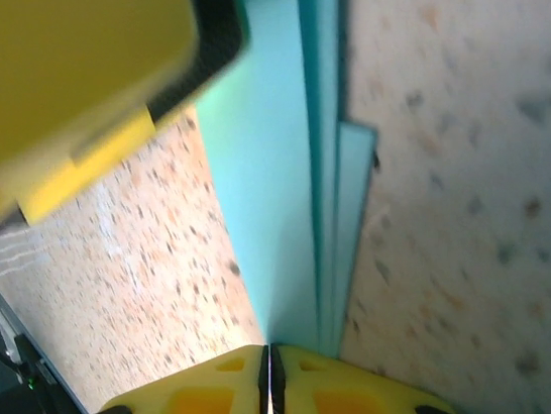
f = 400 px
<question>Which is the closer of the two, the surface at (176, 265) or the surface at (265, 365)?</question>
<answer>In the depth comparison of the surface at (176, 265) and the surface at (265, 365), the closer one is the surface at (265, 365).</answer>
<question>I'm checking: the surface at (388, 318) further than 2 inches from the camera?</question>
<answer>yes</answer>
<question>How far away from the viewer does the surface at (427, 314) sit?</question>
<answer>Along the camera's viewing axis, the surface at (427, 314) is 2.5 inches out.</answer>
